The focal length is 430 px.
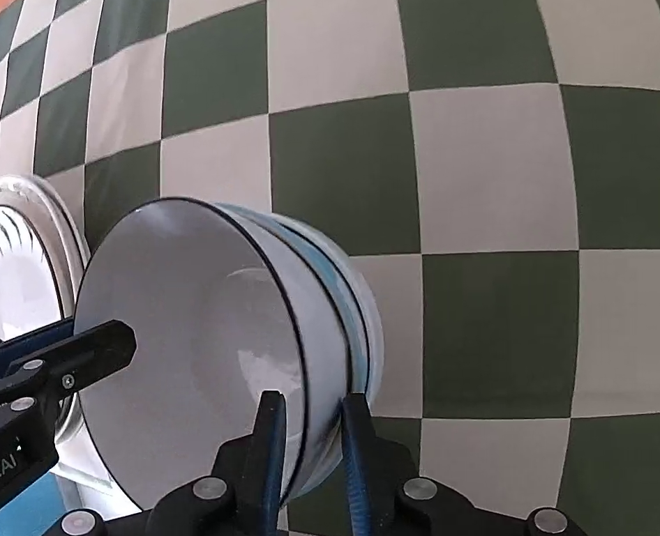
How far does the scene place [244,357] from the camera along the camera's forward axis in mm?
178

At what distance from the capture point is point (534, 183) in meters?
0.180

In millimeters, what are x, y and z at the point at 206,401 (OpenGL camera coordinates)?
(-54, -58, -177)

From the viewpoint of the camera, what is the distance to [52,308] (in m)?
0.253

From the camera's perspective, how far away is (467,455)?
0.192m

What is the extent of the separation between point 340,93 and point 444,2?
0.077 metres

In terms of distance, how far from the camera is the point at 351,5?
204mm

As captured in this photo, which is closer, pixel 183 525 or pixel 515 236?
pixel 183 525

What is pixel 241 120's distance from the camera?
0.739 ft

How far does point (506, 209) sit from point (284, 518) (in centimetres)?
20.9

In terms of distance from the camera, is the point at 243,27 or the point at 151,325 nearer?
the point at 151,325

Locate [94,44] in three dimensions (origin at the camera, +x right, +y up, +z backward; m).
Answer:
(-0.179, 0.178, -0.265)

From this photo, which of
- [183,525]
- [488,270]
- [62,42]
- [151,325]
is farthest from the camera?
[62,42]

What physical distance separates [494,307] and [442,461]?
8.1 centimetres

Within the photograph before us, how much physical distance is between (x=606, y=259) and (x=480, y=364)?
79 mm

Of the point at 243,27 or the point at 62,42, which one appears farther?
the point at 62,42

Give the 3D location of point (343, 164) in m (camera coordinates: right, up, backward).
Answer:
(0.007, 0.051, -0.209)

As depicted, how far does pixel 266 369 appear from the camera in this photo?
0.175 metres

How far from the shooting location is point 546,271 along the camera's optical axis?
0.589 ft

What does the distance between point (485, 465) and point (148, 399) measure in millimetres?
163

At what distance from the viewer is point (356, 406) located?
10.8cm

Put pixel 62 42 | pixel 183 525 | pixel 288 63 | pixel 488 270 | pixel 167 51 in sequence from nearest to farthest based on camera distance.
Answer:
pixel 183 525 → pixel 488 270 → pixel 288 63 → pixel 167 51 → pixel 62 42

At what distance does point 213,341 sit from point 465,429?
0.127 m
